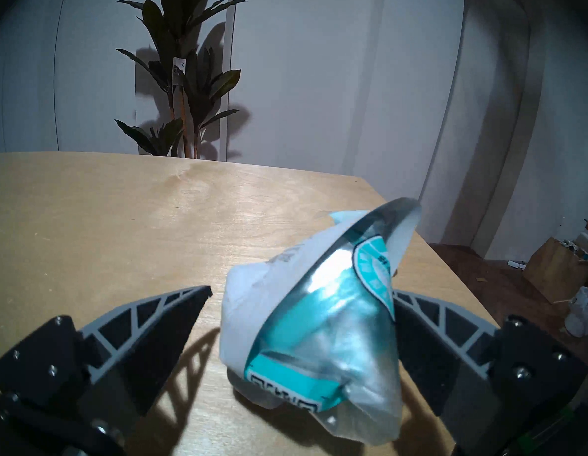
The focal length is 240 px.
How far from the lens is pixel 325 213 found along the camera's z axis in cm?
30.3

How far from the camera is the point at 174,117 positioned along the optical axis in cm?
116.2

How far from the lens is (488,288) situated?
144.0 centimetres

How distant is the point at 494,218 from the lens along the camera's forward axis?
67.94 inches

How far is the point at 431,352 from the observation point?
7.1 cm

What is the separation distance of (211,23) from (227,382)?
1.499 meters

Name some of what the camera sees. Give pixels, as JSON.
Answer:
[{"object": "teal-and-clear blister pack", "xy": [327, 320]}]

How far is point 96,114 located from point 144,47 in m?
0.614

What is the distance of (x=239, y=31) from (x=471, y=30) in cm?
149.6

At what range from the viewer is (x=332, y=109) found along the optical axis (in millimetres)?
1445

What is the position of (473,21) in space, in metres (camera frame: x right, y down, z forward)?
(1.194, -1.359, 1.185)

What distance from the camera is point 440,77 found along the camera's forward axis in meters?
1.206

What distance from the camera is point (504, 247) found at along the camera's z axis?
1.756 meters

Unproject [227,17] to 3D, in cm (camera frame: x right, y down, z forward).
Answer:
(-34.3, -108.3, 106.6)

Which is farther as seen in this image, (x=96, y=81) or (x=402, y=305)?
(x=96, y=81)

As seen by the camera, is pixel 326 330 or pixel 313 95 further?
pixel 313 95

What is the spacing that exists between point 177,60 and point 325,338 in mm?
1324

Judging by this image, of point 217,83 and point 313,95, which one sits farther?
point 313,95
